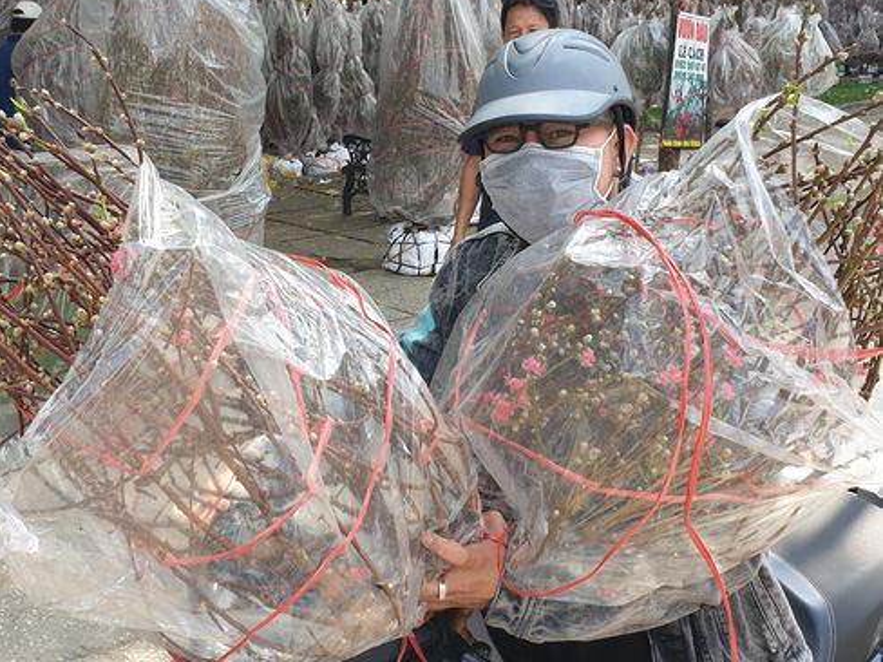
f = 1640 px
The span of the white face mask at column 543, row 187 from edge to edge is 0.16 metres.
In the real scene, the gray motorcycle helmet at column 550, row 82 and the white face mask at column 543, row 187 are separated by 0.15 metres, point to point.
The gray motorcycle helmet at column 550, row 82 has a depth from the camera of 2.36 metres.
